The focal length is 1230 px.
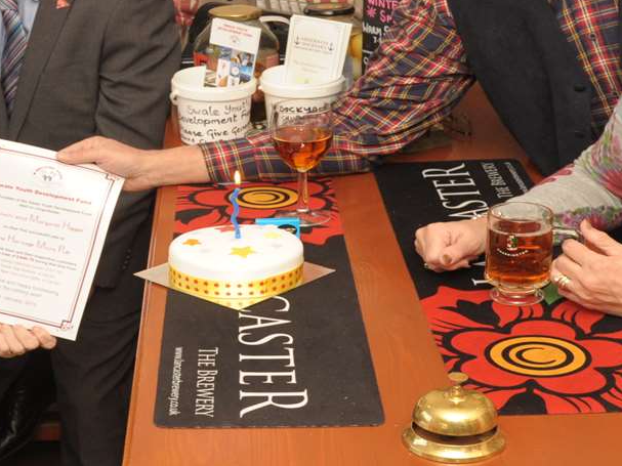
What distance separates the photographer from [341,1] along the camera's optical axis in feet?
9.71

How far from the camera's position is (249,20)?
270 cm

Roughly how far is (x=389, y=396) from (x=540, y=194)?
617 millimetres

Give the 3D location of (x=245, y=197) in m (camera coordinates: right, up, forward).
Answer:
(-0.12, 0.07, 2.27)

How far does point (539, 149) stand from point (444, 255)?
0.57 meters

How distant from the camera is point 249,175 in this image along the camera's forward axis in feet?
7.65

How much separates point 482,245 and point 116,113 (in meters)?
1.04

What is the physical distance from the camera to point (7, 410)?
329 cm

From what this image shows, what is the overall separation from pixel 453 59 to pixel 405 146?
217mm

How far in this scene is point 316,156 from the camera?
7.26 feet

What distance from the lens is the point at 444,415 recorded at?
148cm

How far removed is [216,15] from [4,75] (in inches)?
20.3

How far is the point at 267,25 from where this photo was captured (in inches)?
114

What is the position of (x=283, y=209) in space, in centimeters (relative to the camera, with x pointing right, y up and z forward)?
(-5, 4, 221)

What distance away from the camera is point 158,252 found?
79.8 inches

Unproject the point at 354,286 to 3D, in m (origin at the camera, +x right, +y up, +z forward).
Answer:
(0.06, -0.08, 1.90)

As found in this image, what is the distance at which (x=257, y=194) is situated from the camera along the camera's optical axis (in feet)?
7.50
